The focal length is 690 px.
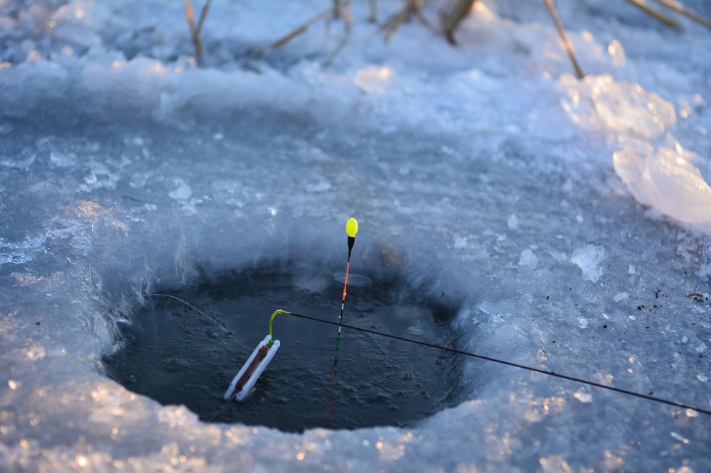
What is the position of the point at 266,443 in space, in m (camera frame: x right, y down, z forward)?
(-0.24, 0.56, 1.85)

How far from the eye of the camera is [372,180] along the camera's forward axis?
10.2ft

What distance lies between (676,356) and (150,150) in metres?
2.31

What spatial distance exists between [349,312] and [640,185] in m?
1.44

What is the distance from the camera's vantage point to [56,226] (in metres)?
2.57

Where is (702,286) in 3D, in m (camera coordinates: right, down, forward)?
(1.31, 0.19, 2.60)

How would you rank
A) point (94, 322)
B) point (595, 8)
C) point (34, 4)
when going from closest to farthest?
point (94, 322)
point (34, 4)
point (595, 8)

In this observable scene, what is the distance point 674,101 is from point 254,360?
2883 millimetres

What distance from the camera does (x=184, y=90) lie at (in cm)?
352

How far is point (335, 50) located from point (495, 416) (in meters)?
2.60

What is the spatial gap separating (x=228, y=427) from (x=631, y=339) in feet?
4.48

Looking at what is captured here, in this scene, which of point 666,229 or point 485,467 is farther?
point 666,229

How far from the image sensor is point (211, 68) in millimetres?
3699

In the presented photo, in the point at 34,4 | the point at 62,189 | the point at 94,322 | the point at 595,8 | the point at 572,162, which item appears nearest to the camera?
the point at 94,322

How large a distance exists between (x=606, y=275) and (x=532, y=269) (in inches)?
11.1

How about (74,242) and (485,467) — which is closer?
(485,467)

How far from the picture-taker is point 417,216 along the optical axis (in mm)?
2883

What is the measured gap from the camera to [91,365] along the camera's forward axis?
81.2 inches

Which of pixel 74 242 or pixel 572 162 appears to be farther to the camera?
pixel 572 162

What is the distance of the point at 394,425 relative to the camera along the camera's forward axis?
208 centimetres

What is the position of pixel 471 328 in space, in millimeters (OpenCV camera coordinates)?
(404, 322, 2410)

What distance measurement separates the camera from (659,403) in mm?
2084

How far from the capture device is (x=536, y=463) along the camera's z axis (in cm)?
186
